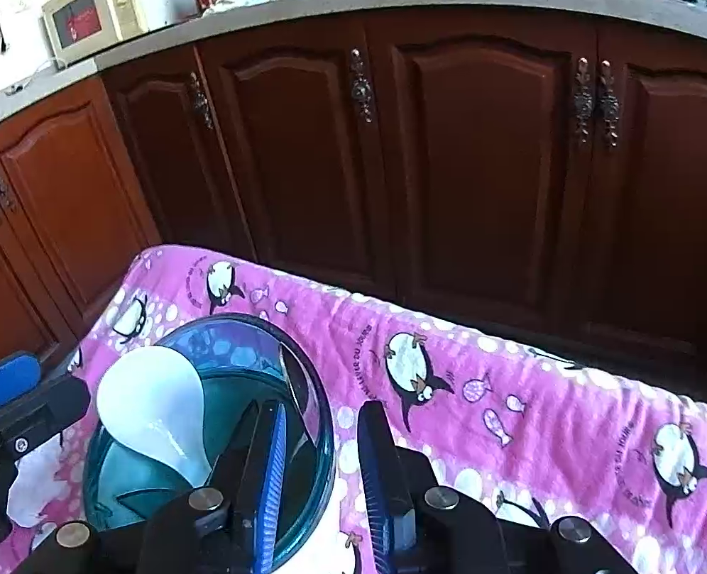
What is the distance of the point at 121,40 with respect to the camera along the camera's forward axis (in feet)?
3.523

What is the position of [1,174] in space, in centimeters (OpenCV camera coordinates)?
(-84.7, -28.9, 78.8)

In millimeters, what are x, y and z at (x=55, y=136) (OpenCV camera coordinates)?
(-770, -409, 904)

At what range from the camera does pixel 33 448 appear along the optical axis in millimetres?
115

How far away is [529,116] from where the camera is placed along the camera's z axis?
2.190 ft

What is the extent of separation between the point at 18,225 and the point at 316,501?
44.07 inches

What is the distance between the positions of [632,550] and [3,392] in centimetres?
34.9

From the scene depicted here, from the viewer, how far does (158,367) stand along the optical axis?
19.5 centimetres

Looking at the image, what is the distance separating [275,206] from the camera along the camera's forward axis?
1053 millimetres

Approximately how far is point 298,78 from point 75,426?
2.421 ft

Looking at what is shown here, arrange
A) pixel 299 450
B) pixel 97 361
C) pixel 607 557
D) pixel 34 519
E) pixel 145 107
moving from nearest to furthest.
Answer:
pixel 607 557 → pixel 299 450 → pixel 34 519 → pixel 97 361 → pixel 145 107

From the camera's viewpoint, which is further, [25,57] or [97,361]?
[25,57]

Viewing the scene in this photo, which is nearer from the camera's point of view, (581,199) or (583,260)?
(581,199)

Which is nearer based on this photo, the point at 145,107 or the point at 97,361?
the point at 97,361

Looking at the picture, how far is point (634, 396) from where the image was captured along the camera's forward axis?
0.751ft

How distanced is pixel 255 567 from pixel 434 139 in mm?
797

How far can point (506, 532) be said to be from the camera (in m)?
0.068

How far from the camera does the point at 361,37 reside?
69.5 centimetres

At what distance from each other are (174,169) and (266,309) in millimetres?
926

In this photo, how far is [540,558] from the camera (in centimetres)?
6.1

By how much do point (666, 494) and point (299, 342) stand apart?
28.5cm

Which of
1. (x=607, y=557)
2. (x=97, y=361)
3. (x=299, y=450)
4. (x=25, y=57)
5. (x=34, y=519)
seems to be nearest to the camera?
(x=607, y=557)

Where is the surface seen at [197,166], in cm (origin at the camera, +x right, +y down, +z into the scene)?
(-40.0, -31.9, 106.1)
